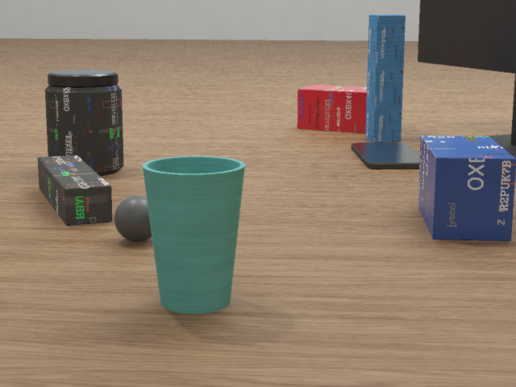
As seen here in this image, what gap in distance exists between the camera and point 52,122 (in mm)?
1053

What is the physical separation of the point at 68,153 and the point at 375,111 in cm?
47.2

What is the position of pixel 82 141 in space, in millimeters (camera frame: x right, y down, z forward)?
(-201, -60, 1046)

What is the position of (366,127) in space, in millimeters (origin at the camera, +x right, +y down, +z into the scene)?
(161, -97, 1348)

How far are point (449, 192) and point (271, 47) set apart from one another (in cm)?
312.7

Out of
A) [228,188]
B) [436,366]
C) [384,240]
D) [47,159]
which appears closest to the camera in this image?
[436,366]

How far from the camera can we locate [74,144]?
1.047 meters

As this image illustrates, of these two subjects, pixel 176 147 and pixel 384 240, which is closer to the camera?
pixel 384 240

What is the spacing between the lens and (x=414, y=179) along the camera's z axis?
1055 millimetres

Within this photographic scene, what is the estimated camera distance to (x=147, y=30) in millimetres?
4511

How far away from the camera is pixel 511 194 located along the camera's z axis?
77.9 cm

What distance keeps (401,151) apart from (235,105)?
0.631m

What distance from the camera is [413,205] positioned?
36.36 inches

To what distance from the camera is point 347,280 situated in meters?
0.676

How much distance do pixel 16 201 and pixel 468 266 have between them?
0.468m

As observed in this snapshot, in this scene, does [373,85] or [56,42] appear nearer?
[373,85]

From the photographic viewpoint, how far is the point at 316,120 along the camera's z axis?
143.8 cm

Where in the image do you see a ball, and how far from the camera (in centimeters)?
[133, 218], 76.0 centimeters
